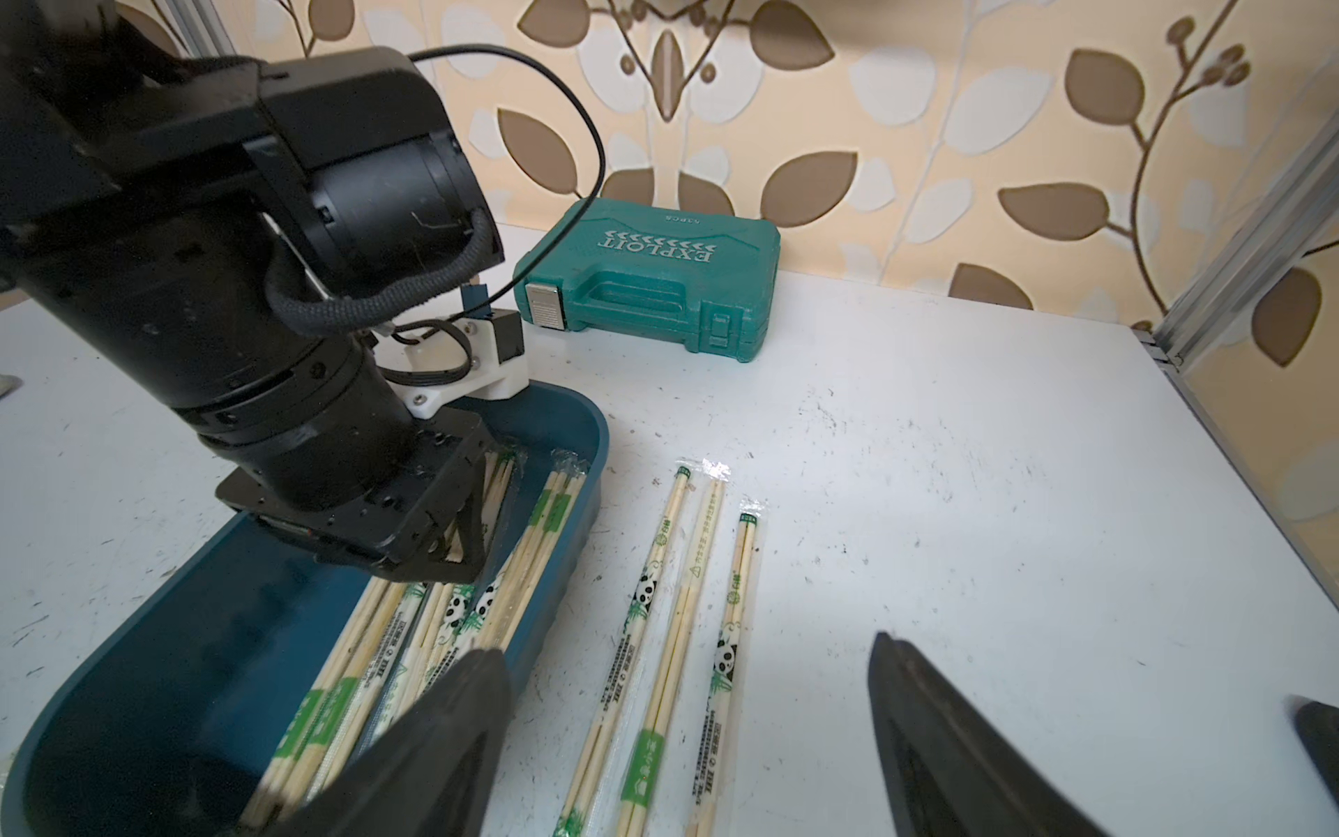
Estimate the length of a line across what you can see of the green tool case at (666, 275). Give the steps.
Actual size: about 22.4 cm
Edge pixels: (549, 255), (772, 294)
Size in pixels = sqrt((772 - 549)^2 + (294 - 255)^2) = 226 px
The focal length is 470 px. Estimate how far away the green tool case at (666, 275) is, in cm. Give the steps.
Depth = focal length * actual size / size in pixels = 470 * 22.4 / 226 = 46.6 cm
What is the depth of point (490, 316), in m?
0.26
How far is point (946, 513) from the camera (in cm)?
33.7
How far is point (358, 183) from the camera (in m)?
0.14
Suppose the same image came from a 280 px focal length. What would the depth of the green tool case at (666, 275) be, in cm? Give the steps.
Depth = focal length * actual size / size in pixels = 280 * 22.4 / 226 = 27.8 cm
